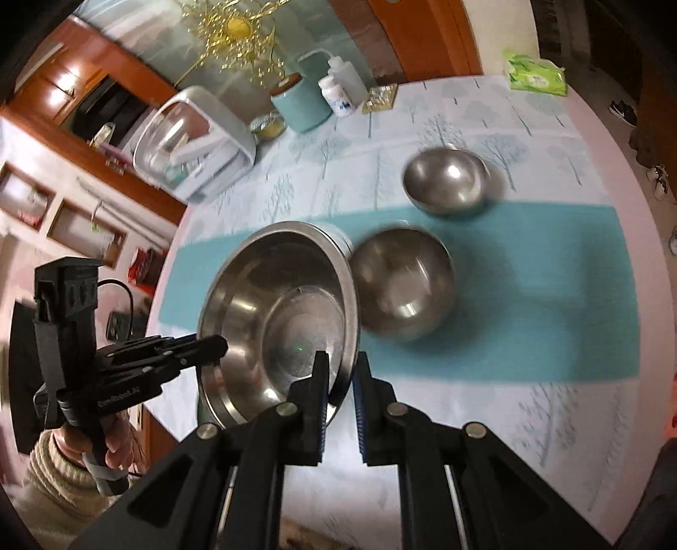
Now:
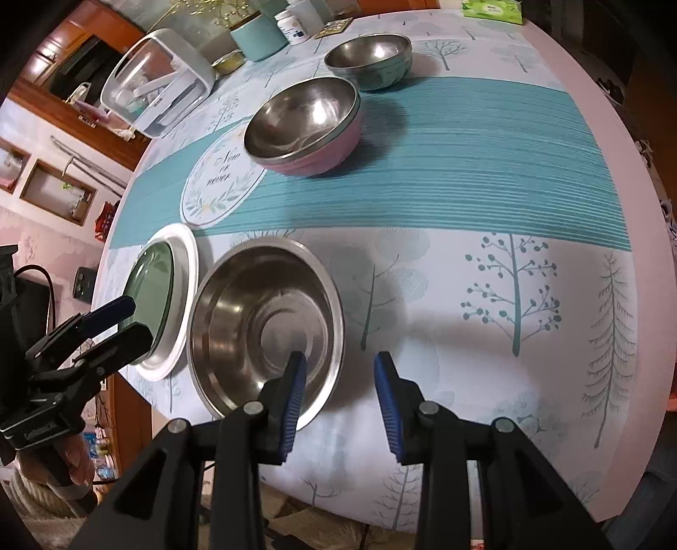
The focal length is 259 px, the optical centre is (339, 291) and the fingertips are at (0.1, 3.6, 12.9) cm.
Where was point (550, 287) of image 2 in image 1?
[571, 419]
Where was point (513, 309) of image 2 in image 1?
[544, 438]
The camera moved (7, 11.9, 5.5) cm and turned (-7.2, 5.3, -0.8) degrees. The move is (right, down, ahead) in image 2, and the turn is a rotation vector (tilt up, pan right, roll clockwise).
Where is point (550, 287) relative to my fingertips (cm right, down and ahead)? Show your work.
Same point in image 1: (571, 419)
Lens distortion: too large to triangulate
Depth by eye ≈ 14.6 cm
Right of the camera ≈ 15.8 cm
Down from the camera ≈ -0.3 cm
From the fingertips = (right, down, depth) - fingertips = (15.8, -0.3, 14.6) - (0.1, 3.6, 12.9) = (15.7, -3.9, 1.7) cm
Between the fingers? no
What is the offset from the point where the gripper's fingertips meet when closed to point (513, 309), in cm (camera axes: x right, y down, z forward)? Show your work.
Same point in image 1: (544, 438)
Lens distortion: too large to triangulate
Depth by eye ≈ 15.6 cm
Right of the camera ≈ 12.5 cm
Down from the camera ≈ 1.3 cm
From the fingertips = (right, down, depth) - fingertips = (12.5, 1.3, 15.6) - (0.1, 3.6, 12.9) = (12.4, -2.3, 2.7) cm
Between the fingers? no
